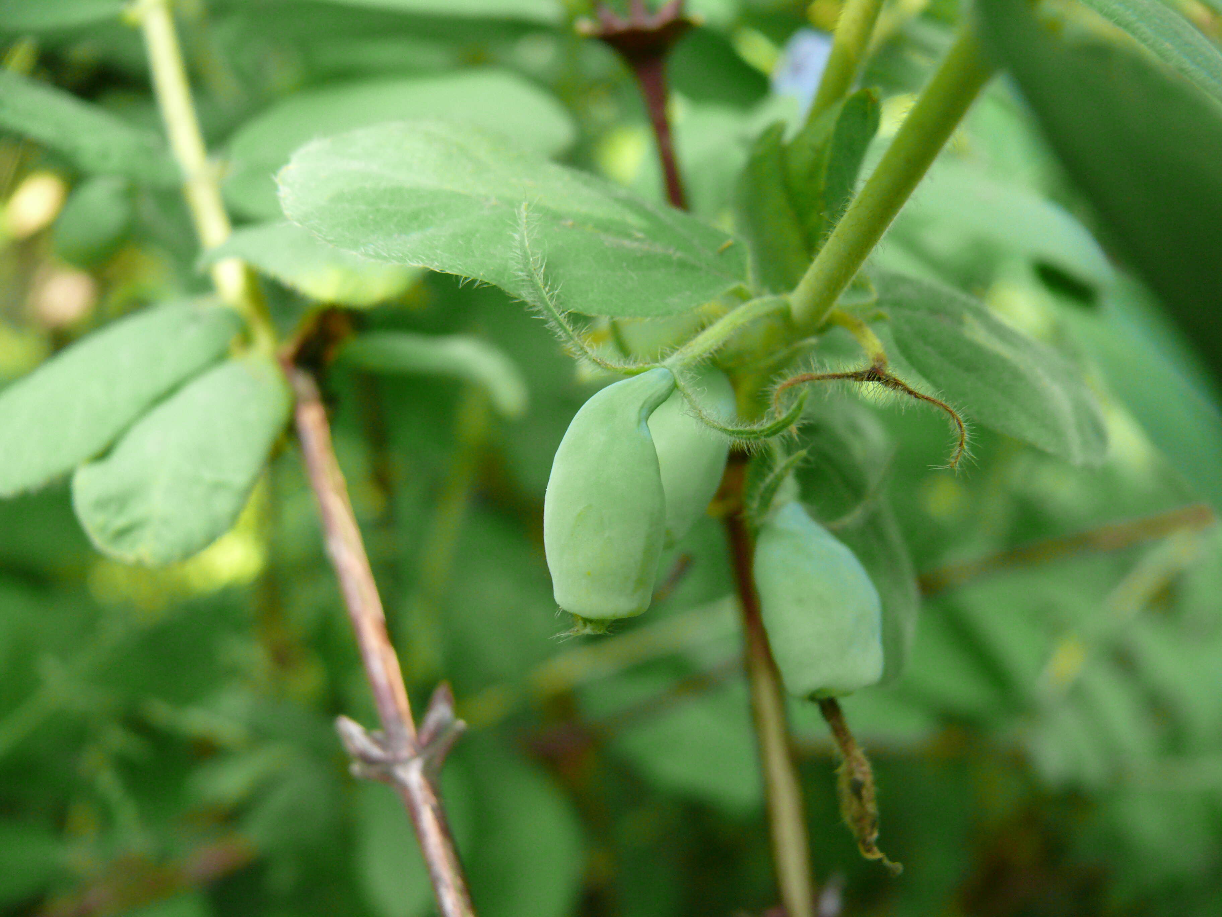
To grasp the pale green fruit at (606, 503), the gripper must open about 0.7 centimetres.
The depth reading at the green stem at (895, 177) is 8.0 centimetres.
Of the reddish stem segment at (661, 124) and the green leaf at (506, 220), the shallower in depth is the green leaf.
